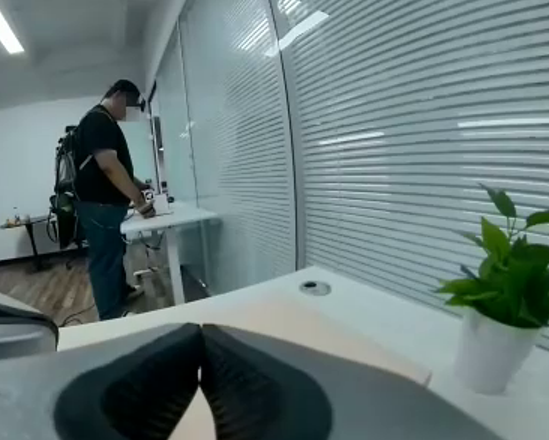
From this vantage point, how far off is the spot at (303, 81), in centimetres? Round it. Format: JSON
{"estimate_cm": 72}

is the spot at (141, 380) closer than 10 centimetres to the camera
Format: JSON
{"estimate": true}

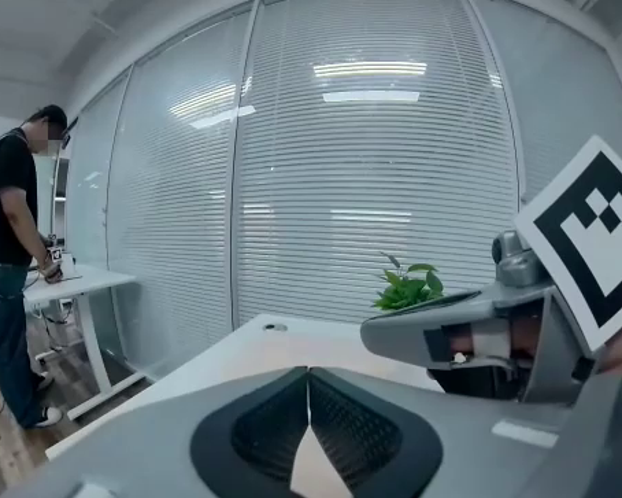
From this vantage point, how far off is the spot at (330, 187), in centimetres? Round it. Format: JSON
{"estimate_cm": 74}

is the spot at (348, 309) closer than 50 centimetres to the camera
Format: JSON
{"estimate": false}

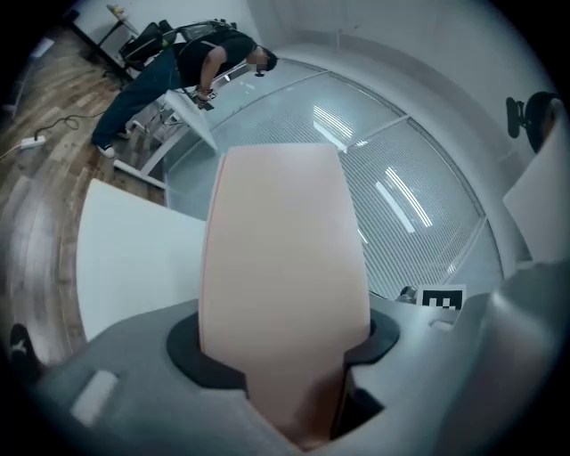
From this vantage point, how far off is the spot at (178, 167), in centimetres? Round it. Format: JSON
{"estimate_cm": 118}

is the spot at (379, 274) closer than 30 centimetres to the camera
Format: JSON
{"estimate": false}

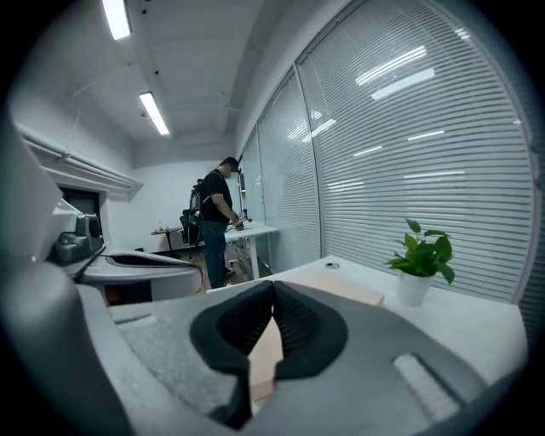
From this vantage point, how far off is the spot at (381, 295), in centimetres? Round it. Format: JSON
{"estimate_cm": 27}

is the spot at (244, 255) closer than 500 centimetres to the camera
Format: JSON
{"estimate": true}

